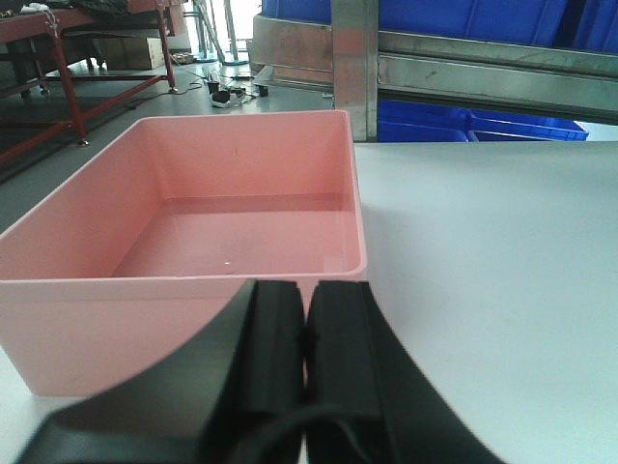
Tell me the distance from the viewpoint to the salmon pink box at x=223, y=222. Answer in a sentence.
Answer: The distance from the camera to the salmon pink box at x=223, y=222 is 53.6 cm.
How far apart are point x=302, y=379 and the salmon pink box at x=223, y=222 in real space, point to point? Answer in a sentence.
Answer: Measured point to point, point x=302, y=379 and the salmon pink box at x=223, y=222 are 46.1 cm apart.
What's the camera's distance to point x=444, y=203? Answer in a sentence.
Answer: From where the picture was taken, point x=444, y=203 is about 55.6 cm away.
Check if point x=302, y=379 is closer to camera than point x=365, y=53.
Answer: Yep
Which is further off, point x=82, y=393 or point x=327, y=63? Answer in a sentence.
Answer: In this photo, of point x=82, y=393 and point x=327, y=63, the more distant one is point x=327, y=63.
